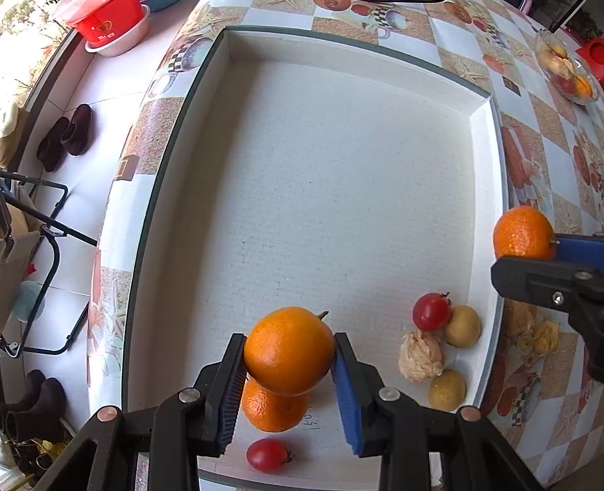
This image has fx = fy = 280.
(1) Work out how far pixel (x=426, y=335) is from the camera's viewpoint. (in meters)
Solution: Approx. 0.148 m.
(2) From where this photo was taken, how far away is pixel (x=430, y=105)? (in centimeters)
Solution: Approx. 18.8 cm.
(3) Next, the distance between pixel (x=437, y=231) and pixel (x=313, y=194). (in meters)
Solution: Approx. 0.085 m.
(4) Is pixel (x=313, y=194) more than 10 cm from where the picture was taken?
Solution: Yep.
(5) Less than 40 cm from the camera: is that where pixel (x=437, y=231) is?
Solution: Yep.
